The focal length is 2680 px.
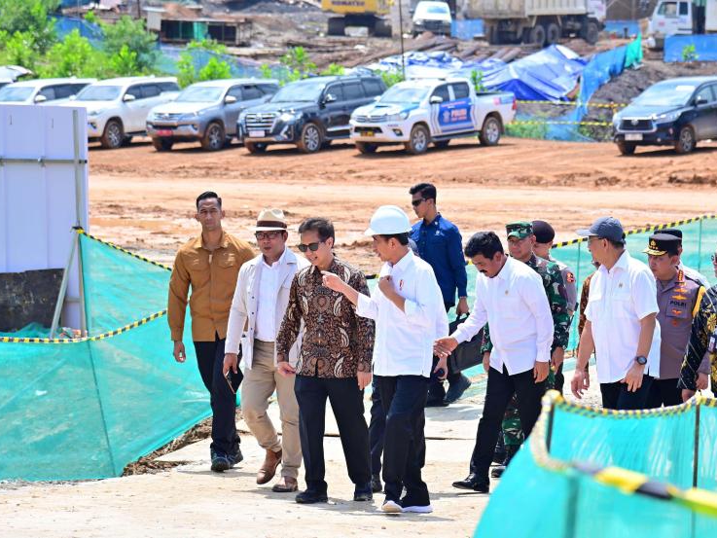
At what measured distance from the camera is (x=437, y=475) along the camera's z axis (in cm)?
1867

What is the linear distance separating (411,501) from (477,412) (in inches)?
278

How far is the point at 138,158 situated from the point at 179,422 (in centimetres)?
4894

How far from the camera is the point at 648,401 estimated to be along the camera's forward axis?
16840 millimetres

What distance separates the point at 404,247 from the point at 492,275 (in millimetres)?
1294

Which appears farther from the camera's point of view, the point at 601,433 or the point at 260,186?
the point at 260,186

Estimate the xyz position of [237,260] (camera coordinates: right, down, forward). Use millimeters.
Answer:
(-861, -63, 19127)

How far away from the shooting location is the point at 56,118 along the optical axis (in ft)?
96.2

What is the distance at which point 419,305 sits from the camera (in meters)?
15.6

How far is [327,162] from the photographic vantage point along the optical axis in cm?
6481

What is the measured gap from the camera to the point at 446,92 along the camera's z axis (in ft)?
216

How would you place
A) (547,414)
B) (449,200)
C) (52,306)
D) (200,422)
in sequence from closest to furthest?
(547,414) < (200,422) < (52,306) < (449,200)

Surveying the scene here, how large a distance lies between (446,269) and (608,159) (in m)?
39.8

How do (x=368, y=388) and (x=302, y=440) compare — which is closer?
(x=302, y=440)

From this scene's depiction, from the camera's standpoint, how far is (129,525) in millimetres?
14760

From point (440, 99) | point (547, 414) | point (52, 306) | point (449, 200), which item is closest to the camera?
point (547, 414)

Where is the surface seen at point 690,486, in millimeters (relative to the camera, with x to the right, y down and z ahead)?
(1589, 1044, 12825)

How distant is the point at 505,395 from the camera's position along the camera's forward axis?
17108 millimetres

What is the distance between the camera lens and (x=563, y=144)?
68865 mm

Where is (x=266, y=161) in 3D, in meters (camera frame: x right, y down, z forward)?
(-2.29, -2.65, 66.32)

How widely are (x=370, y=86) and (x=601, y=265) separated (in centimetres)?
5587

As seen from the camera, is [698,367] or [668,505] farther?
[698,367]

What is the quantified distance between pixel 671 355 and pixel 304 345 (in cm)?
235
